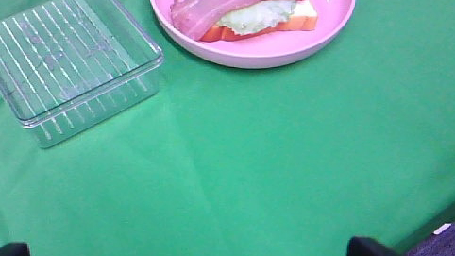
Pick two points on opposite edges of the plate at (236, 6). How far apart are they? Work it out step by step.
Real span ~ 19.9 cm
Opposite edges: (152, 6), (353, 6)
Span in pixels = 353 - 152 = 201 px
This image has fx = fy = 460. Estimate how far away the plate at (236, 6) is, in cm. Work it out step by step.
Distance from the camera = focal length * real span / span in pixels = 460 * 19.9 / 201 = 45.5 cm
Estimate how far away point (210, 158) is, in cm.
40.5
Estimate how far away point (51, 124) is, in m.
0.392
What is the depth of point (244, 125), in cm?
42.3
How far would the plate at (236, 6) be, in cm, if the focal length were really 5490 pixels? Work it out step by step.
Distance from the camera = focal length * real span / span in pixels = 5490 * 19.9 / 201 = 543.5 cm
